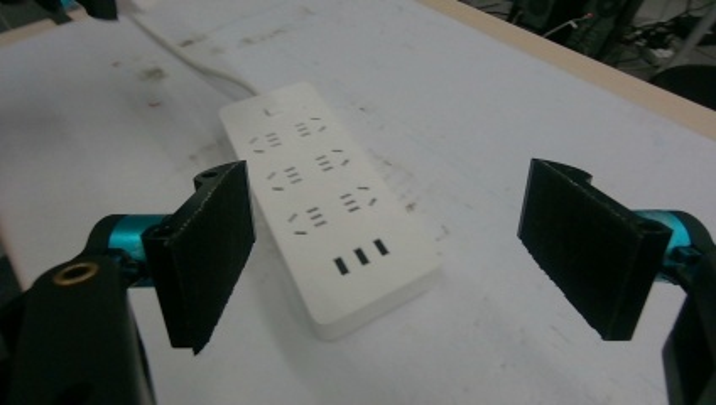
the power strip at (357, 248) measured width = 8.3 cm
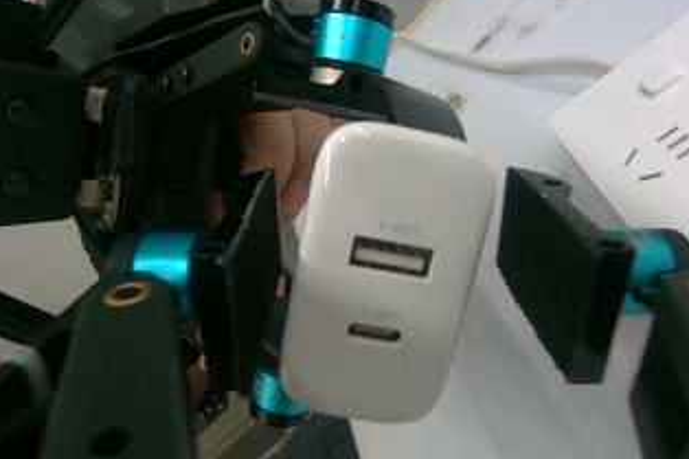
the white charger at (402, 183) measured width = 3.3 cm
